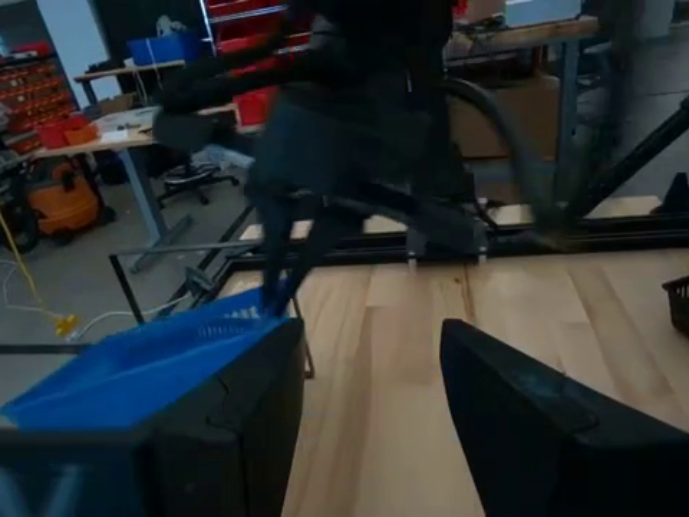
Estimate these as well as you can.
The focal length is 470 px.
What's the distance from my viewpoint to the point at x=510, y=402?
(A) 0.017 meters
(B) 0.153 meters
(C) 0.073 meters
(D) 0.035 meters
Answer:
C
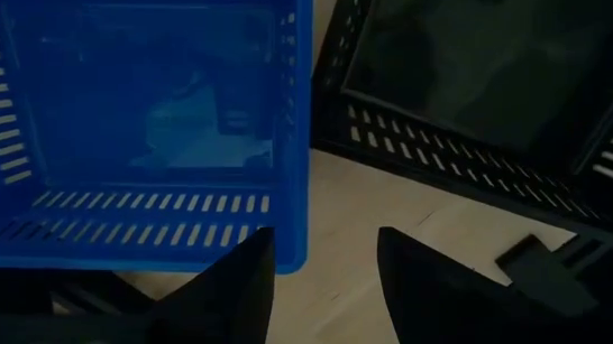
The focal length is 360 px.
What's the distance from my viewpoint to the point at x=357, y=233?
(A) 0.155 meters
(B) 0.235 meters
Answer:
B
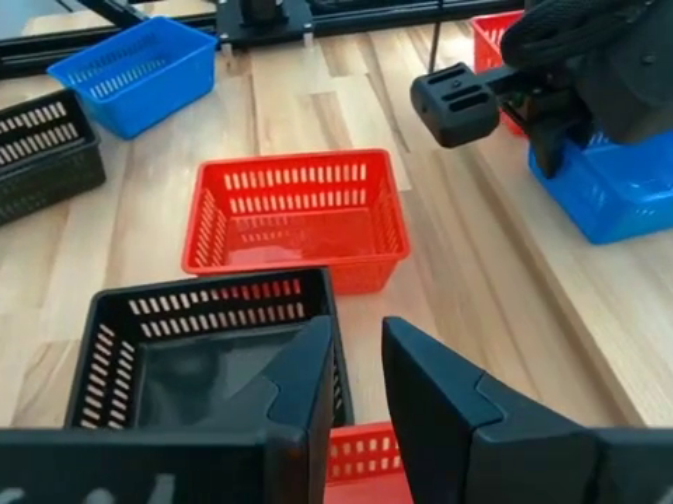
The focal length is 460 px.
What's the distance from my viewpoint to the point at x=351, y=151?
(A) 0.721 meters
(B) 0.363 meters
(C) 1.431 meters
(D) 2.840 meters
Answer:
B
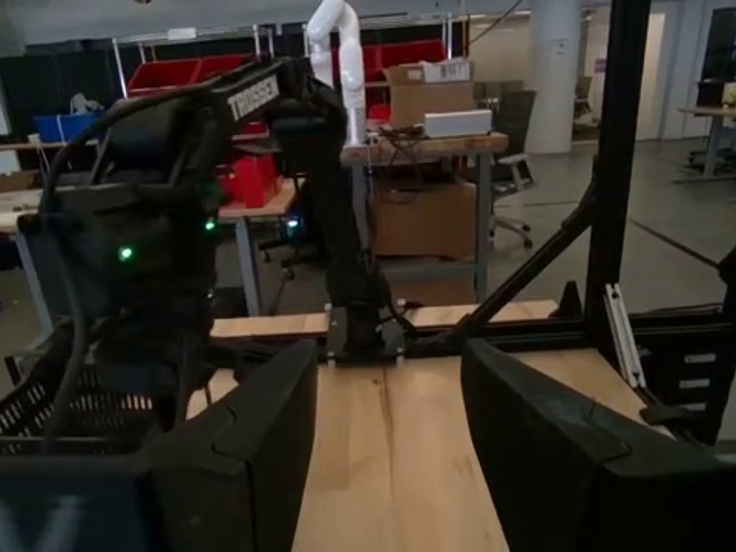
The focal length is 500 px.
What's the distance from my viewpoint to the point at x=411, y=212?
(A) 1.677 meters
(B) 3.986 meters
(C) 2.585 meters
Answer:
C
